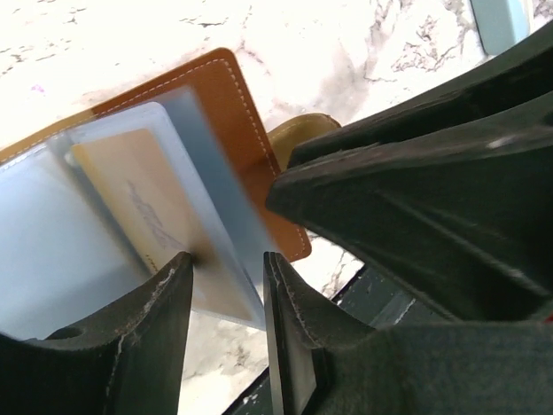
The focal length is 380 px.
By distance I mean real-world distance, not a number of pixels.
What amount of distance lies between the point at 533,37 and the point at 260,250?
0.118 meters

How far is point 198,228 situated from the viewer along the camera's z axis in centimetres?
13.7

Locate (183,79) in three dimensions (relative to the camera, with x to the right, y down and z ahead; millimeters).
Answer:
(-43, -59, 175)

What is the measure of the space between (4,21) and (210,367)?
187 mm

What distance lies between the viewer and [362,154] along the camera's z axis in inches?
4.48

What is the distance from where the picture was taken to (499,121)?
0.092 meters

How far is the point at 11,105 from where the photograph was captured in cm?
13.8

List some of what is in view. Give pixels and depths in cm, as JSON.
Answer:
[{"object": "brown leather card holder", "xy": [228, 93], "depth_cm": 18.3}, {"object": "gold credit card", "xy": [136, 199], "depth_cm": 14.5}]

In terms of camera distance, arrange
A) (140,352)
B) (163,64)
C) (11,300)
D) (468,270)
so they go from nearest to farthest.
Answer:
(140,352) < (468,270) < (11,300) < (163,64)

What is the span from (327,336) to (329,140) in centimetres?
7.8

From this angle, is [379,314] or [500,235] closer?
[500,235]

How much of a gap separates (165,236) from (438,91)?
0.109 meters

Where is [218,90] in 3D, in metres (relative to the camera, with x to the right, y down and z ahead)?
(-0.028, -0.056, 0.181)

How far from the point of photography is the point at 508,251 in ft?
0.342

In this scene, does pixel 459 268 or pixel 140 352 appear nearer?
pixel 140 352

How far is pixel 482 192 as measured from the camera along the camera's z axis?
101mm

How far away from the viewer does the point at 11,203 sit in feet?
0.449

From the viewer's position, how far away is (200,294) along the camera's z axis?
160mm
